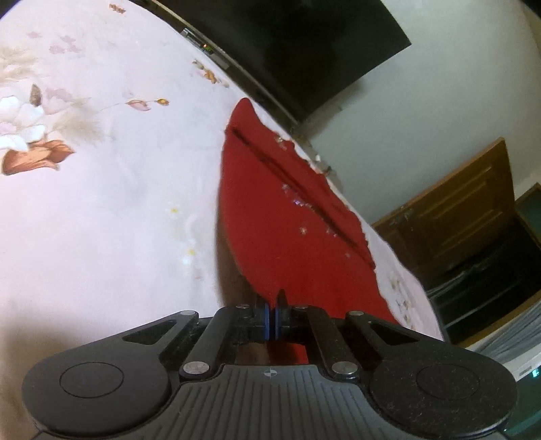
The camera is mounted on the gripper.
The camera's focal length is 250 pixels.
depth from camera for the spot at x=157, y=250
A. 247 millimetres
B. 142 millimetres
B
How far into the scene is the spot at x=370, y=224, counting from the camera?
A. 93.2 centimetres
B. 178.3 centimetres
B
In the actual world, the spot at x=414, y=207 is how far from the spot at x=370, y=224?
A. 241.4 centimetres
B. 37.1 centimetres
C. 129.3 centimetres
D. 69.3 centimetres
B
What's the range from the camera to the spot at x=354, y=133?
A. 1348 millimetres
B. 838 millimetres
A
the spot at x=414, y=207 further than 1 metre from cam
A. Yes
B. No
A
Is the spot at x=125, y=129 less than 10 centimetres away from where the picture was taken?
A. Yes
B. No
B
